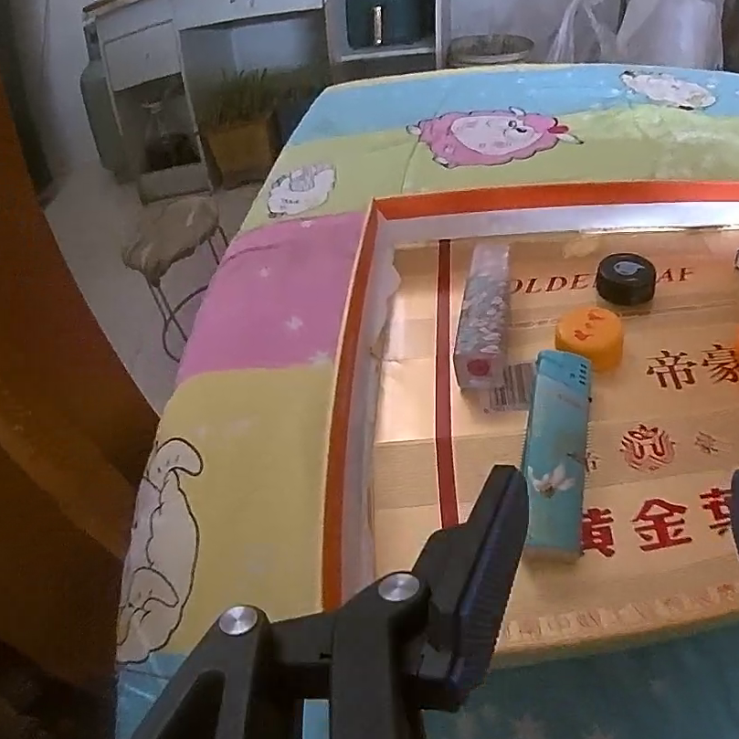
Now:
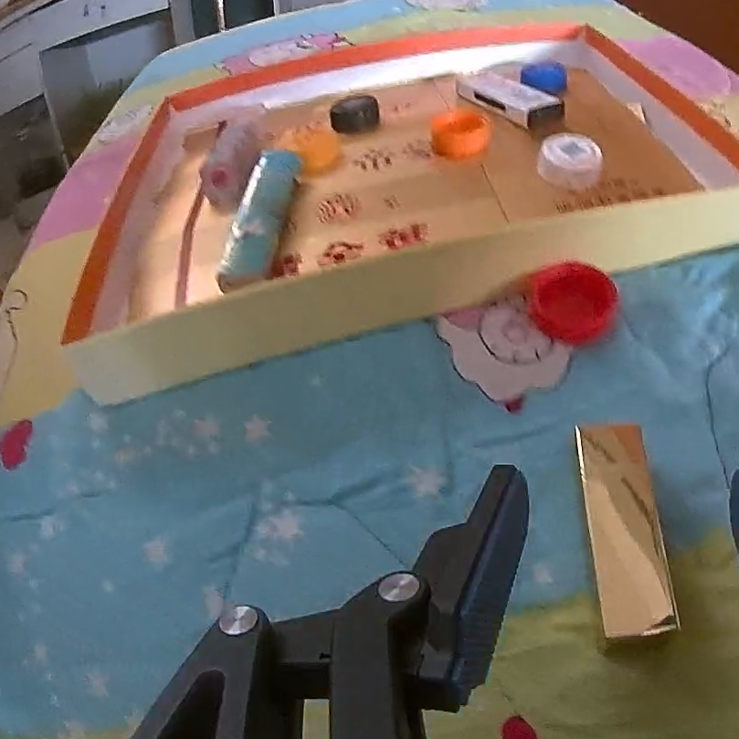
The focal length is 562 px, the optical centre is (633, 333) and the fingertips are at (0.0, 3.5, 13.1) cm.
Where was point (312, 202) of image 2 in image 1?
[611, 430]
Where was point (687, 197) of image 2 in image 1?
out of view
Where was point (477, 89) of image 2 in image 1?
out of view
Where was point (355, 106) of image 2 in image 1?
[628, 271]
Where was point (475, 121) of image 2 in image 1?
out of view
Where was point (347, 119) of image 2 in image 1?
[620, 288]
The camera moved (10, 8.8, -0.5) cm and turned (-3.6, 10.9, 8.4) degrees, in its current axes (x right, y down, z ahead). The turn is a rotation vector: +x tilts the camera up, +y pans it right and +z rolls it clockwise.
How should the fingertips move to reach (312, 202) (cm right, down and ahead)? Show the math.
In image 1: (611, 430)
Lens distortion: too large to triangulate
Depth by eye ≈ 22.0 cm
Right of the camera ≈ -14.6 cm
Down from the camera ≈ -5.9 cm
From the fingertips = (right, down, depth) − fingertips = (-14.6, -5.9, 22.0) − (0.0, 3.5, 13.1) = (-14.6, -9.4, 8.9) cm
Is that point where the fingertips would close? no
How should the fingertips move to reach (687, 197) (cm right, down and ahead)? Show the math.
In image 1: out of view, so can't triangulate
Depth by eye ≈ 21.0 cm
Right of the camera = (x − centre x) × depth / focal length = (687 − 633) × 21.0 / 562 = 2.0 cm
Down from the camera = (y − centre y) × depth / focal length = (197 − 333) × 21.0 / 562 = -5.1 cm
From the fingertips = (right, down, depth) − fingertips = (2.0, -5.1, 21.0) − (0.0, 3.5, 13.1) = (2.0, -8.6, 7.9) cm
Is that point where the fingertips would close? no
